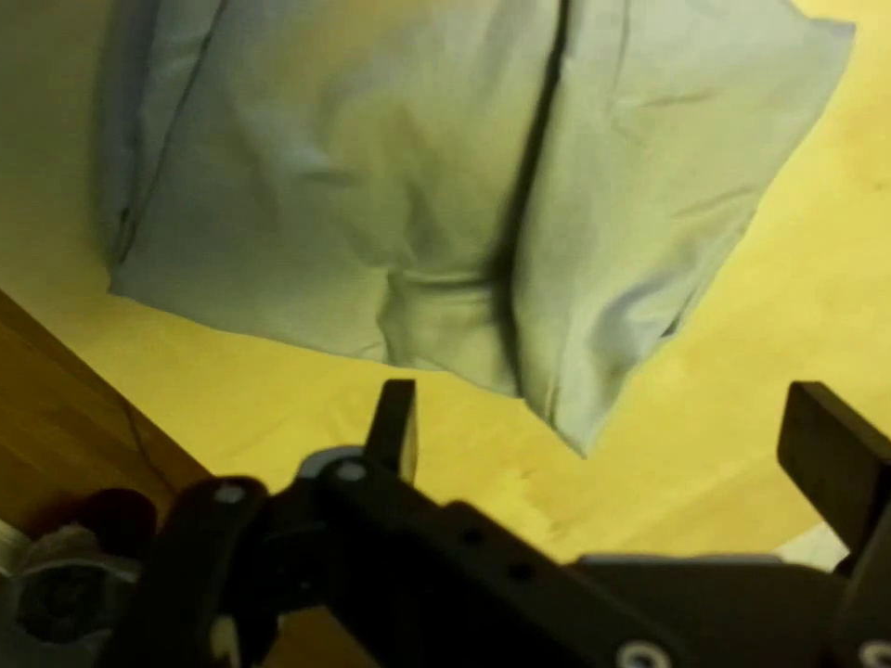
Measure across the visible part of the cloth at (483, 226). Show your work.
Real size: about 28.4 cm
Edge pixels: (107, 226), (745, 226)
Size in pixels = 745 - 107 = 638 px
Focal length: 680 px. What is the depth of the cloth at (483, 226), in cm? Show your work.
Distance = focal length * real size / size in pixels = 680 * 28.4 / 638 = 30.3 cm
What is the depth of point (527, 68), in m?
0.270
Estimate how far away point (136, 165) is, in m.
0.276
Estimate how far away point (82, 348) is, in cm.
30.7
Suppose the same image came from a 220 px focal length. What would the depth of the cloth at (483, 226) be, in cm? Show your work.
Distance = focal length * real size / size in pixels = 220 * 28.4 / 638 = 9.8 cm
